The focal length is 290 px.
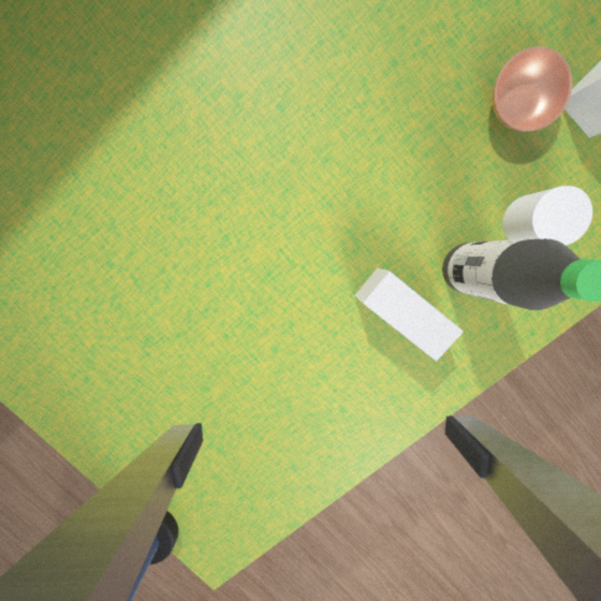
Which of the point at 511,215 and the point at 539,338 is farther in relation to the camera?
the point at 539,338

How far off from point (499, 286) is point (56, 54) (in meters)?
0.545

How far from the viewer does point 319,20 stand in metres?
0.322

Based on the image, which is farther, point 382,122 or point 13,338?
point 13,338

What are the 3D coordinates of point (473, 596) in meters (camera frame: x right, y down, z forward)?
(0.827, 1.411, 1.362)

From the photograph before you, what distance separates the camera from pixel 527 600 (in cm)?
136.1

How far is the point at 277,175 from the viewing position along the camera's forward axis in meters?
0.351

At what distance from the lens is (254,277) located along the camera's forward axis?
1.224ft

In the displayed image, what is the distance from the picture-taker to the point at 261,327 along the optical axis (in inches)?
15.14

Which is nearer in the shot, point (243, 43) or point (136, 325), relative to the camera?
point (243, 43)

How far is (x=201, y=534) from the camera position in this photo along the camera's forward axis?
1.453 feet

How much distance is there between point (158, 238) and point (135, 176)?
7.9 cm

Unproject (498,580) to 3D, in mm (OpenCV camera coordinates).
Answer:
(932, 1316, 1343)

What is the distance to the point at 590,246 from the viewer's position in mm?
359

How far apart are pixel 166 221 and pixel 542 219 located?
0.435 meters

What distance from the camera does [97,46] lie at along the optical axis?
1.083 feet

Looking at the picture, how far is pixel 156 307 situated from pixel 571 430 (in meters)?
1.664
